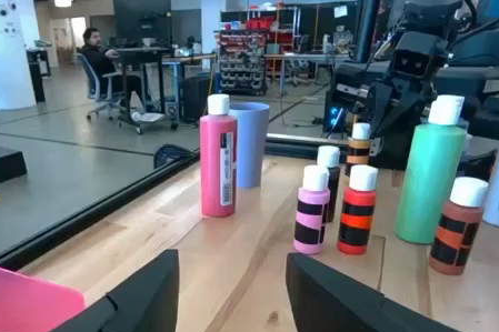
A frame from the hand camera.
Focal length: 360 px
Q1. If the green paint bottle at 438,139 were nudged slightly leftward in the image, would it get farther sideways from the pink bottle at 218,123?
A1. no

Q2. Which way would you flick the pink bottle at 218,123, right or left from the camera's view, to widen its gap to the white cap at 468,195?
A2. left

